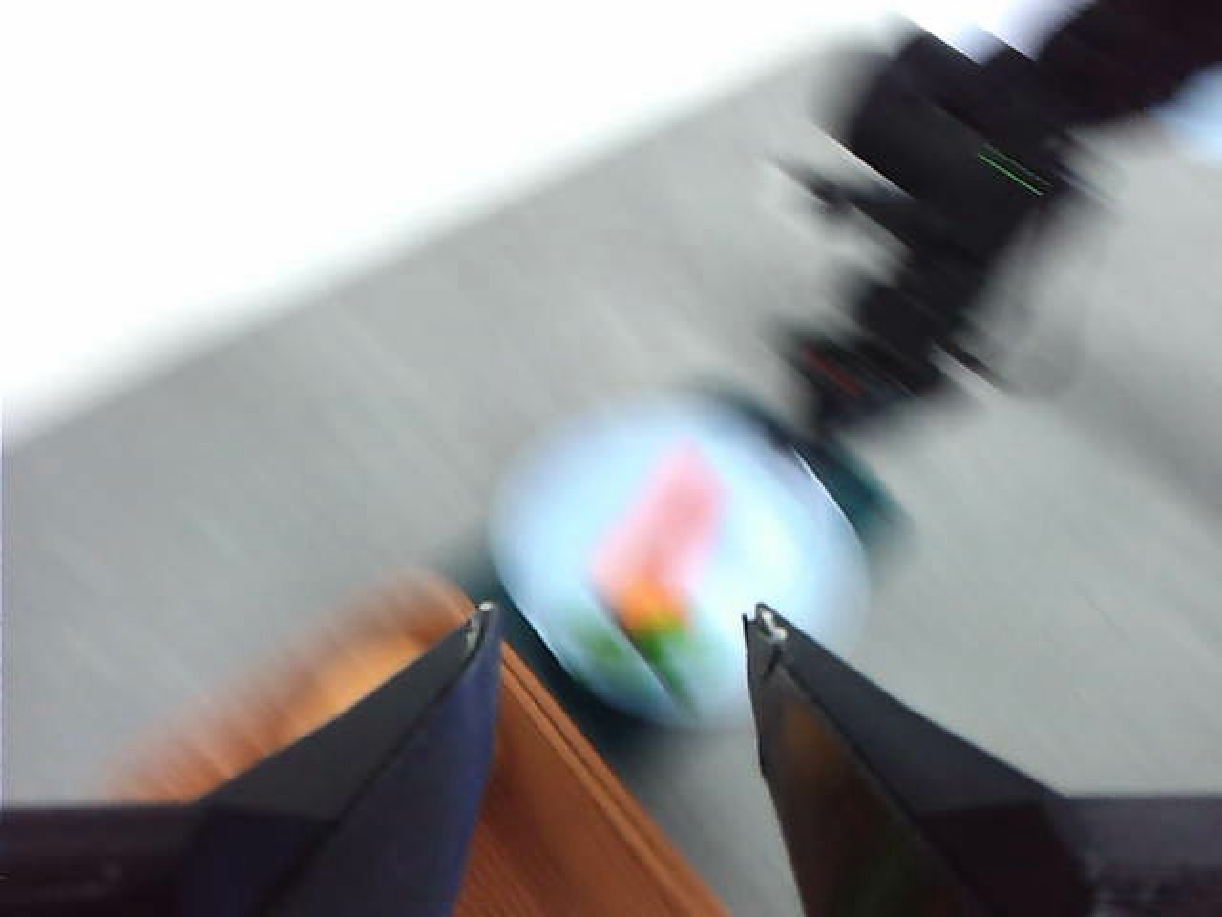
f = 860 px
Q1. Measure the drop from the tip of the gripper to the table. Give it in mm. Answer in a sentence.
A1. I'd estimate 333 mm.

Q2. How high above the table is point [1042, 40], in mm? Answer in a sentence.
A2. It's 295 mm up.

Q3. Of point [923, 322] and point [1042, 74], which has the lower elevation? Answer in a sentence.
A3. Point [923, 322] is lower.

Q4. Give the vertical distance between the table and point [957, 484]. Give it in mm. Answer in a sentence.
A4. Its height is 0 mm.

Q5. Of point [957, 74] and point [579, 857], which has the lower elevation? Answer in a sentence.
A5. It's point [579, 857].

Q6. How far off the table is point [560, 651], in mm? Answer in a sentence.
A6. Its height is 15 mm.

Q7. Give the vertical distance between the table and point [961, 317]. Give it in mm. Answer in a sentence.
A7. It's 170 mm up.

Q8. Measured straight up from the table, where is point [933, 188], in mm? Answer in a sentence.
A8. It's 240 mm up.

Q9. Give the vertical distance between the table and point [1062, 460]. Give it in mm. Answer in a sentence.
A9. It's 0 mm up.

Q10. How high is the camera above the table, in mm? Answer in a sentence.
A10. The camera is at 449 mm.

